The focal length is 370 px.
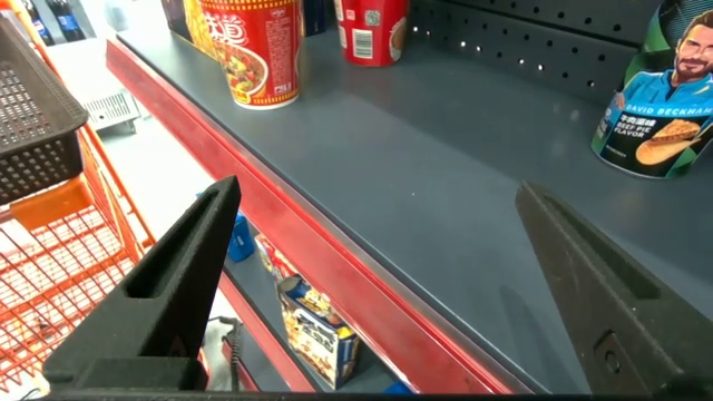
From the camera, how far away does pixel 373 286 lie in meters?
0.23

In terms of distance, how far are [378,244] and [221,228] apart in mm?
149

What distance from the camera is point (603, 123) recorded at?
296mm

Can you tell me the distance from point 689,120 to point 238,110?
1.184 ft

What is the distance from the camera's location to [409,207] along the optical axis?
265 millimetres

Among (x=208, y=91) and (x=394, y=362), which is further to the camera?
(x=208, y=91)

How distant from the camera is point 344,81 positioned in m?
0.41

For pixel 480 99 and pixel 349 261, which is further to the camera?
pixel 480 99

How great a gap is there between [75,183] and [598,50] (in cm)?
63.3

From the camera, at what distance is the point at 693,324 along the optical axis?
0.07 m

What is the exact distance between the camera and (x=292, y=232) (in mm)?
284

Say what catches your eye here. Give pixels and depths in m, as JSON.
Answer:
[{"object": "grey shelf", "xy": [447, 191], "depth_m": 0.277}]

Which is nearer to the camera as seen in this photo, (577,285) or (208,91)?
(577,285)

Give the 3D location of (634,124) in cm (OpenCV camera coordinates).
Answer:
(20.5, -5.5, 26.9)

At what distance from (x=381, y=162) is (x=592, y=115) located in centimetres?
21.7

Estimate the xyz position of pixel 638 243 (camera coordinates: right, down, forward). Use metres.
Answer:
(0.189, 0.030, 0.244)

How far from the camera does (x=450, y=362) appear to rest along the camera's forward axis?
7.88 inches

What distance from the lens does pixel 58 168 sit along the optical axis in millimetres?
451
